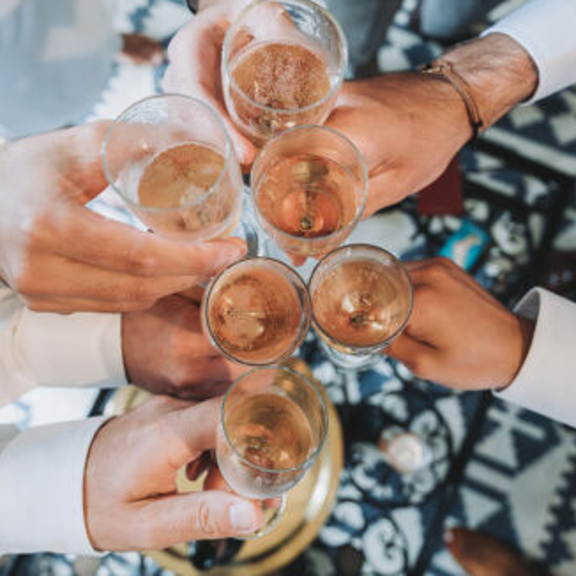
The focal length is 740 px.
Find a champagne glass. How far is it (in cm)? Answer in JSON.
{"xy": [269, 435], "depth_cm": 46.3}
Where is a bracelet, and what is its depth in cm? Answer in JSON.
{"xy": [458, 89], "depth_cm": 50.2}
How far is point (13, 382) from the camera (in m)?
0.493
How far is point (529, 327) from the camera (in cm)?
48.4
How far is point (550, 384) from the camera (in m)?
0.469
